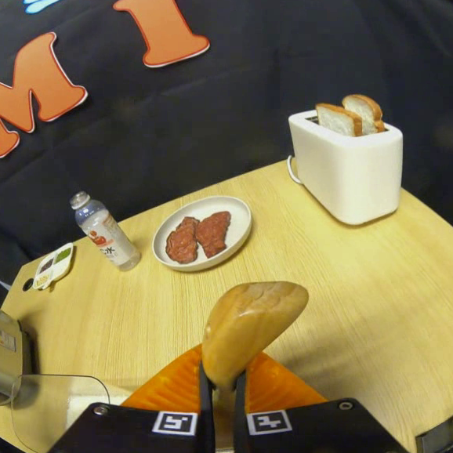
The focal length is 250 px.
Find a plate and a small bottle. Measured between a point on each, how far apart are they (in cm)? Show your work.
Plate: pixel (219, 203), depth ≈ 54.2 cm
Small bottle: pixel (96, 222), depth ≈ 42.7 cm
Gap across the image ≈ 23.1 cm
Depth gap = 54.2 - 42.7 = 11.5 cm
Straight-line distance = √(gap across the image² + depth gap²) = √(23.1² + 11.5²) = 25.8 cm
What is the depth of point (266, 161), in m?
0.681
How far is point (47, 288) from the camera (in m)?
0.560
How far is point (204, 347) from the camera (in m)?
0.101
